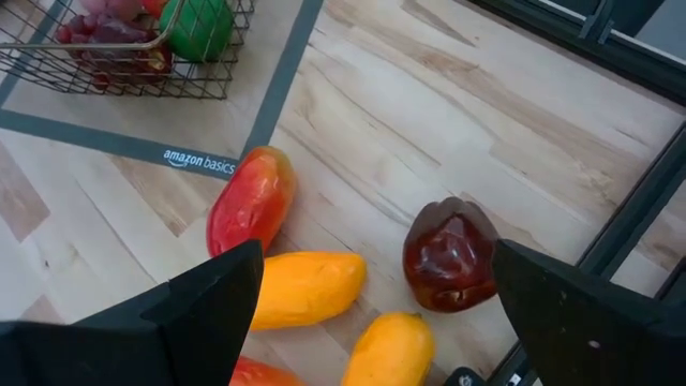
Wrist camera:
Operator: In the wrist camera's image, what's the vertical gap between the basket at column 105, row 63 and the gripper's pointing direction?
Robot: up: 57mm
Operator: Measure the sideways offset of the basket at column 105, row 63 from the jaws.
Robot: left: 282mm
Operator: Could you work out how far sideways the hand must move to line up with the dark red pepper at column 451, row 237?
Robot: right: 62mm
